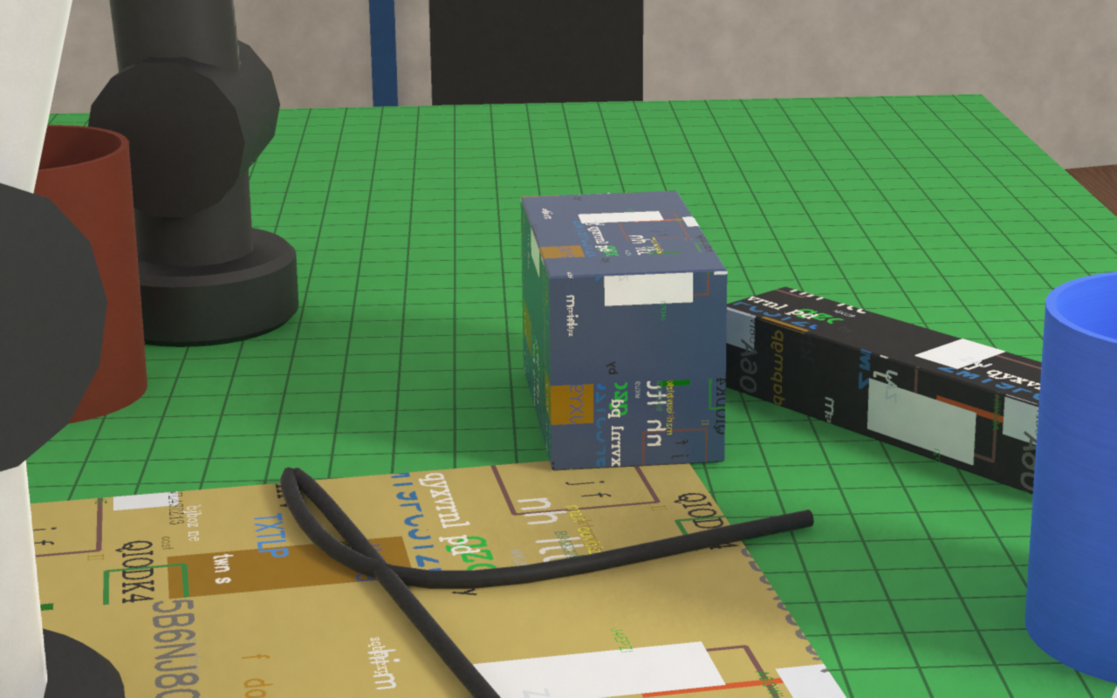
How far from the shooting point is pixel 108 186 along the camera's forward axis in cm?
90.9

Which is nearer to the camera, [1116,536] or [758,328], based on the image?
[1116,536]

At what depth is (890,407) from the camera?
88.2 cm

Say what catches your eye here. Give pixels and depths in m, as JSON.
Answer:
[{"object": "box", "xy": [623, 330], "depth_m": 0.845}]

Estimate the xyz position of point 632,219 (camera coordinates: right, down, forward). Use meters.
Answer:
(0.031, -0.055, 0.912)

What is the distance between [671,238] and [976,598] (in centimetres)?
21.4

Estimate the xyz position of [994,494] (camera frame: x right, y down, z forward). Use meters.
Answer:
(0.170, 0.057, 0.837)

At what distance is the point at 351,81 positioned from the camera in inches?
137.12

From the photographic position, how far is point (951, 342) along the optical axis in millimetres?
895

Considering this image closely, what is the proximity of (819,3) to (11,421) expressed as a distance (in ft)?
10.641

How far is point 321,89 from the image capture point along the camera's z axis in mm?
3472

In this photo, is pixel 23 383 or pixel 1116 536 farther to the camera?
pixel 1116 536

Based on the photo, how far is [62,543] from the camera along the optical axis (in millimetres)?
800

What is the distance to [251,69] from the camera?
103.5 cm

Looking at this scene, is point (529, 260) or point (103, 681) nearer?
point (103, 681)

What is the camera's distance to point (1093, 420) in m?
0.670

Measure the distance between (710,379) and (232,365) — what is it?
252 mm

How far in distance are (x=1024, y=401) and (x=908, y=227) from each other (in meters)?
0.382
